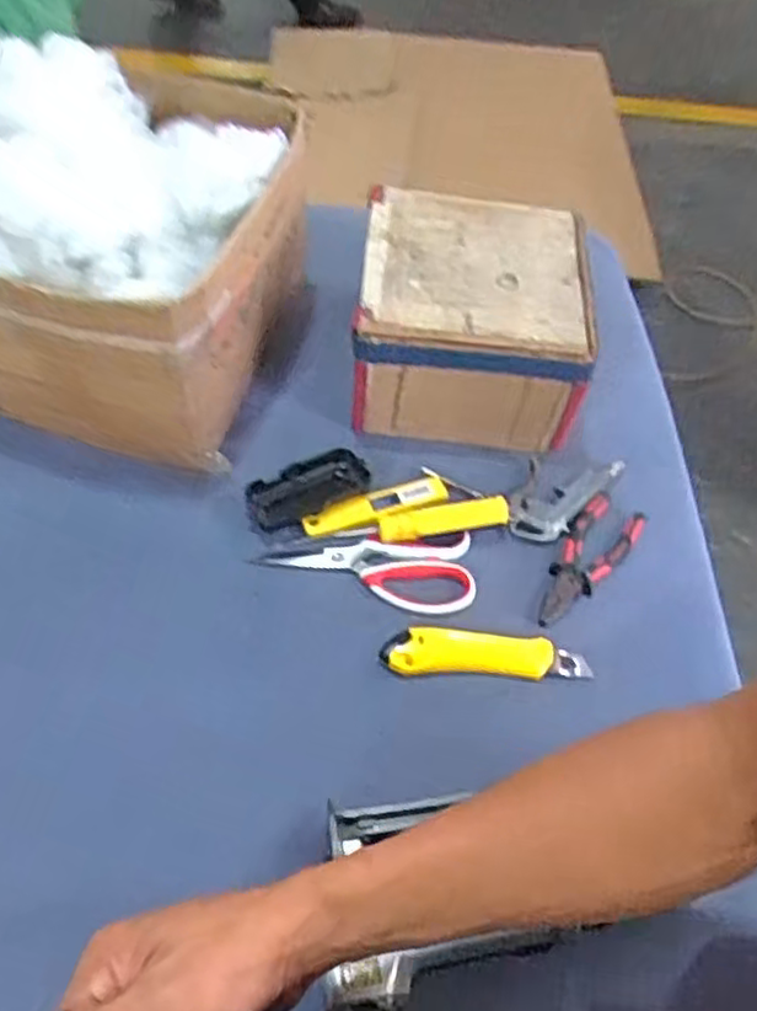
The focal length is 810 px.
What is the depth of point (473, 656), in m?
0.64
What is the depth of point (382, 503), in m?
0.72
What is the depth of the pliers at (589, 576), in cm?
71.5
